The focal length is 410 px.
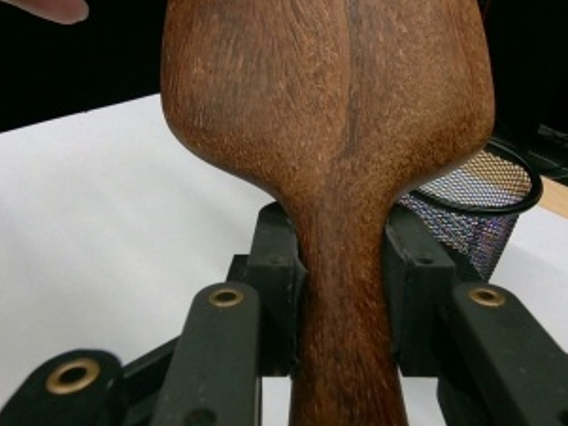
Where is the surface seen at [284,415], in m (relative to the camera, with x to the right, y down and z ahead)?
(0.000, 0.107, 0.216)

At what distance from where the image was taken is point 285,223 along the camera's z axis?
0.083m

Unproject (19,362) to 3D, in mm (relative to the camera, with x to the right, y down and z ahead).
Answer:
(-149, 85, 237)

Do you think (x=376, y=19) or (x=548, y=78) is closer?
(x=376, y=19)

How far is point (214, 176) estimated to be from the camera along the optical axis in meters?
0.391

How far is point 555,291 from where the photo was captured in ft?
0.939

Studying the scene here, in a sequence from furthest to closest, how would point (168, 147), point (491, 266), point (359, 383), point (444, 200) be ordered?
1. point (168, 147)
2. point (491, 266)
3. point (444, 200)
4. point (359, 383)

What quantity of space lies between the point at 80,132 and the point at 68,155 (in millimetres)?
48

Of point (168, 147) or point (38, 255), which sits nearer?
point (38, 255)

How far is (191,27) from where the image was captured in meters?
0.081

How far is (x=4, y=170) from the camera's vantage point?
0.386 meters

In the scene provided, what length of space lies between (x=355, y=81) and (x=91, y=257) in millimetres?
279

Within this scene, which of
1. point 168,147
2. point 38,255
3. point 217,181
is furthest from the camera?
point 168,147

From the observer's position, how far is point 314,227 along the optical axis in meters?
0.075

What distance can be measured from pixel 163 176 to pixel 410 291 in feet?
1.151

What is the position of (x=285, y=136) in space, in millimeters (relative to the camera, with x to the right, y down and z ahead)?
(0, -14, 77)

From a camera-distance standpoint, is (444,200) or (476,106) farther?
(444,200)

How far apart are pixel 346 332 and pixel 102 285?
0.826ft

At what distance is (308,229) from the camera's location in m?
0.076

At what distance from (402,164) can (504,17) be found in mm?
1689

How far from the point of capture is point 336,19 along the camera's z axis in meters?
0.079

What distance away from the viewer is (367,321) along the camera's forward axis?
7.2cm

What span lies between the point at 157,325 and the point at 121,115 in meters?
0.308
